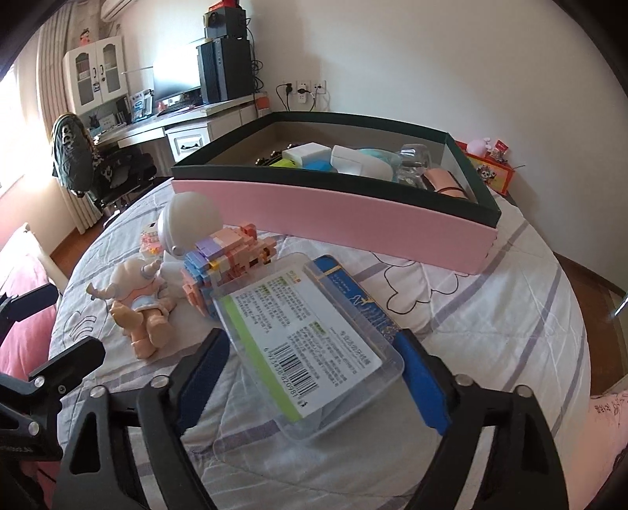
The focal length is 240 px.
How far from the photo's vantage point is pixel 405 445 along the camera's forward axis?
0.086 meters

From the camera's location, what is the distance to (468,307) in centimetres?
13.8

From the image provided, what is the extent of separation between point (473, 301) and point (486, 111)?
4.446 ft

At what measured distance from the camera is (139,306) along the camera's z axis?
115 millimetres

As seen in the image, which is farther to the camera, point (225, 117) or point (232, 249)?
point (225, 117)

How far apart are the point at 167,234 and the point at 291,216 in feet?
0.312

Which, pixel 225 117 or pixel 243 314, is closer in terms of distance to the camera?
pixel 243 314

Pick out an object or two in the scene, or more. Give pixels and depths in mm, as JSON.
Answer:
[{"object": "pastel brick toy", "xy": [224, 263], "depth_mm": 116}, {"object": "blue dress", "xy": [139, 302], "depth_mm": 119}, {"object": "blue tin", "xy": [353, 290], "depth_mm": 138}, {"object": "printed label", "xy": [311, 337], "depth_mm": 100}]

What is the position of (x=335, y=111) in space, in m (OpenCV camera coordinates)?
(0.145, -0.869, 1.130)

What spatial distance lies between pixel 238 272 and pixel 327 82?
4.440ft

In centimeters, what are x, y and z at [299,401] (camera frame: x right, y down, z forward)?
(-0.4, 5.0, 8.1)

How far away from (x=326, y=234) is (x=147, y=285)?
135mm

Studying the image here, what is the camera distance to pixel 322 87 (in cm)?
104.9

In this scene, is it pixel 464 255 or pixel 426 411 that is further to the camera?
pixel 464 255

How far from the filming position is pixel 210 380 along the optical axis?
0.084 meters

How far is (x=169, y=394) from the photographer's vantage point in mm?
62

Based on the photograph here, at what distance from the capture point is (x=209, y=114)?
2.729 feet

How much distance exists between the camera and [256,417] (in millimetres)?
100
